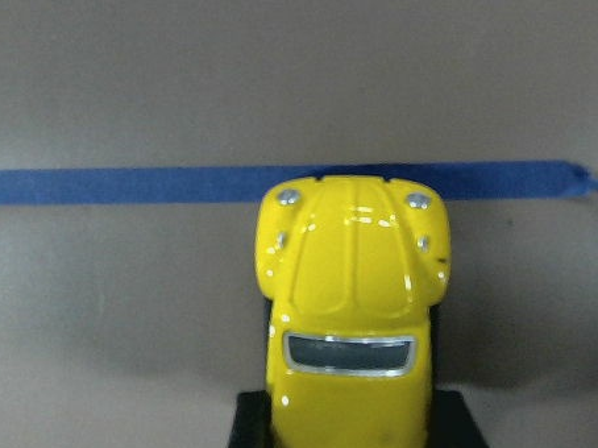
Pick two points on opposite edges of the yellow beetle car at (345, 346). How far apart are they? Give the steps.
Real span: about 3.7 cm
Edge pixels: (268, 346), (430, 346)
Apparent span = 430 - 268 = 162 px
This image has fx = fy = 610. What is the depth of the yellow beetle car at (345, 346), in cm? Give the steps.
Depth = focal length * real span / apparent span = 610 * 3.7 / 162 = 13.9 cm
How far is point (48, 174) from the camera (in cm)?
17.6
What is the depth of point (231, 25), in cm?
16.8
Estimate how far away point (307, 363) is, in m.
0.14
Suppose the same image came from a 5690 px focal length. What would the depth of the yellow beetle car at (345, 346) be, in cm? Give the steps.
Depth = focal length * real span / apparent span = 5690 * 3.7 / 162 = 130.0 cm
